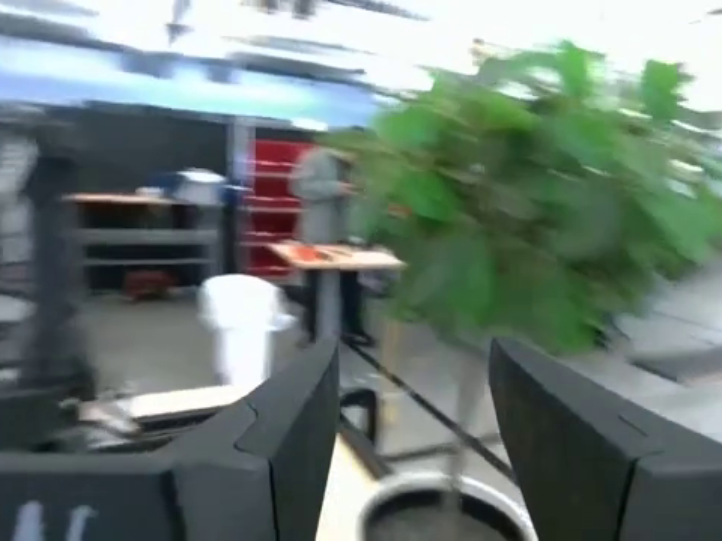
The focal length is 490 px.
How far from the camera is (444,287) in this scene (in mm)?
242

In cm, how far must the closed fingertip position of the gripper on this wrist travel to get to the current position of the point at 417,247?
14.4

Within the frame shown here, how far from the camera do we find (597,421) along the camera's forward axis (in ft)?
0.22

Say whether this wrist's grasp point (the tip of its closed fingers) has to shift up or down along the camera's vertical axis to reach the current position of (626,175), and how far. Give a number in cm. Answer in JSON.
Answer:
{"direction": "up", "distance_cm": 5.8}

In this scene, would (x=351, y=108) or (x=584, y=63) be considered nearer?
(x=584, y=63)

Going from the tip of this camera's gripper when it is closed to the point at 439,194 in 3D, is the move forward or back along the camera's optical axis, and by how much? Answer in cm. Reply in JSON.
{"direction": "forward", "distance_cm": 13.0}

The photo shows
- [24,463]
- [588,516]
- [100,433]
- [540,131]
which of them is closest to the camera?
[24,463]

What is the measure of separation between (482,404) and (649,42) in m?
2.64

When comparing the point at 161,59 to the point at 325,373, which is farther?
the point at 161,59

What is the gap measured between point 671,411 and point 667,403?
0.11 m

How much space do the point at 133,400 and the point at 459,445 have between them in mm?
584

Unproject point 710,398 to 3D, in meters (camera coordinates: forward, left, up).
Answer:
(2.843, -2.087, -0.767)

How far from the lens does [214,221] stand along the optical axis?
4.27 meters

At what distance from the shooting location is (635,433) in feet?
0.20

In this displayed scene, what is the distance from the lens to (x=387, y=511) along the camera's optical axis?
373 mm

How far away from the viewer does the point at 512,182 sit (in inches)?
9.39

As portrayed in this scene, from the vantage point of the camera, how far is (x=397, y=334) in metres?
3.90

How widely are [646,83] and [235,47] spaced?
4548 millimetres

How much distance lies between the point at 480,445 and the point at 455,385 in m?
0.71

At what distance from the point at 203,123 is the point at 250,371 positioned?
252.0 cm

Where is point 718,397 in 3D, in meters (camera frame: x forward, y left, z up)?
(2.869, -2.153, -0.766)

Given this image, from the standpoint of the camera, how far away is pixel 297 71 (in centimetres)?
432.6

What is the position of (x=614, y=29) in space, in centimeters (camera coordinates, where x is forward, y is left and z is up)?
(325.9, -172.0, 163.9)

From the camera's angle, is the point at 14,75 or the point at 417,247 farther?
the point at 14,75

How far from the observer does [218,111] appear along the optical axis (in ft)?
13.88

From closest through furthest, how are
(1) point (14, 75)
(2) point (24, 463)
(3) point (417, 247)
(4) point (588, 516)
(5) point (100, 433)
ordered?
1. (2) point (24, 463)
2. (4) point (588, 516)
3. (3) point (417, 247)
4. (5) point (100, 433)
5. (1) point (14, 75)

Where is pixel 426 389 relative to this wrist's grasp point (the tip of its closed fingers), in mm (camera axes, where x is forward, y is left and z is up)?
(2816, -384, -703)
